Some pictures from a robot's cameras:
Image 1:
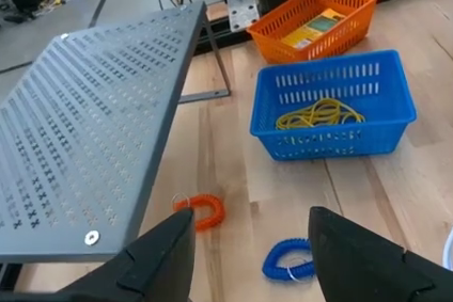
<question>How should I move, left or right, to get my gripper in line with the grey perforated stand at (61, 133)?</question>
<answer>left</answer>
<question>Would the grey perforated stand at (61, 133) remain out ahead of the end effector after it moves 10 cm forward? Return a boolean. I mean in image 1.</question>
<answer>true</answer>
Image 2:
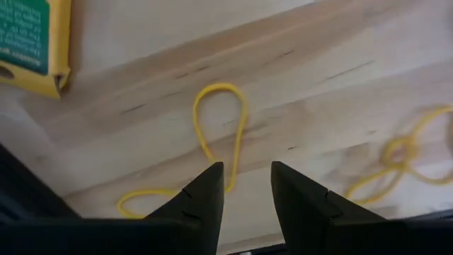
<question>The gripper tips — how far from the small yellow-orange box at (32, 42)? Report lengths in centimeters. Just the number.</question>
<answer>10.9</answer>
